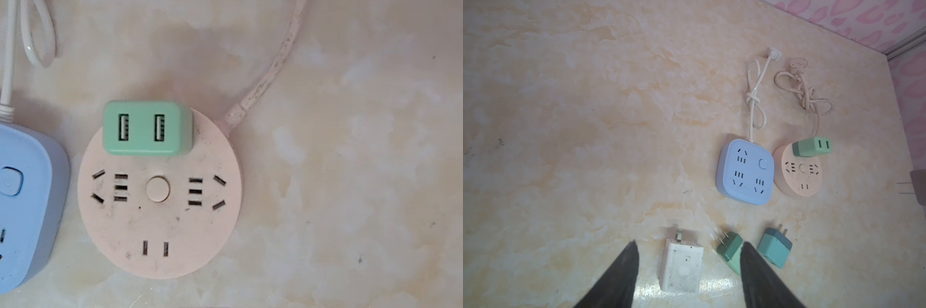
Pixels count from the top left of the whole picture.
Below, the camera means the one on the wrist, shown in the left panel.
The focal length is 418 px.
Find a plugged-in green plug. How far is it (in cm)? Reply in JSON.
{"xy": [146, 127], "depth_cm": 20.4}
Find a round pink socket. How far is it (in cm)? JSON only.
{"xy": [160, 211], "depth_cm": 24.8}
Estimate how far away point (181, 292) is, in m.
0.276
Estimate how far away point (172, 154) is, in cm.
20.5
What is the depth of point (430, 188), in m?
0.262
